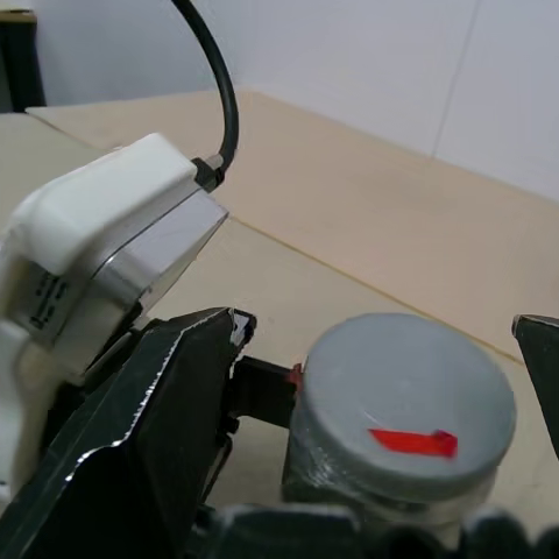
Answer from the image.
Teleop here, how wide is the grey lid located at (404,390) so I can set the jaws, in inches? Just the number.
2.0
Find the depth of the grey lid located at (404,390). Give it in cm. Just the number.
11.1
